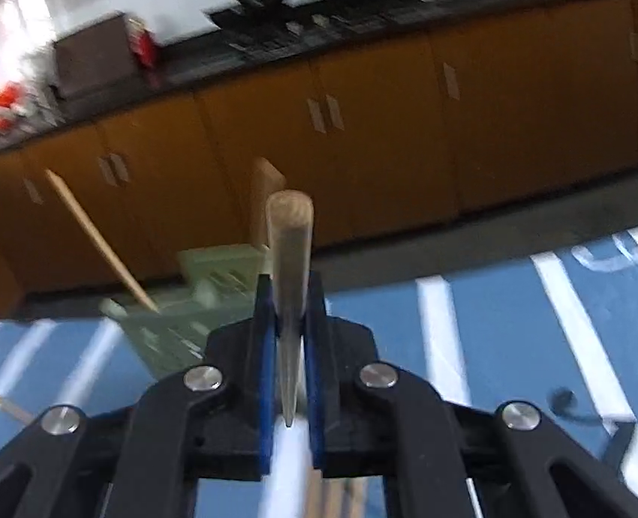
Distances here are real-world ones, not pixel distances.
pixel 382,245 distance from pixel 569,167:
0.76 metres.
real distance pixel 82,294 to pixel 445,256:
1.51 metres.
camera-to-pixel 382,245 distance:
1.68 metres.
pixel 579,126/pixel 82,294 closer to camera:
Pixel 579,126.
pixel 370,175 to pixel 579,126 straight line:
0.78 metres.
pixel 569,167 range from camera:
1.50 metres.
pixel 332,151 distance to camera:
1.46 metres.
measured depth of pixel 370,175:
1.52 metres.
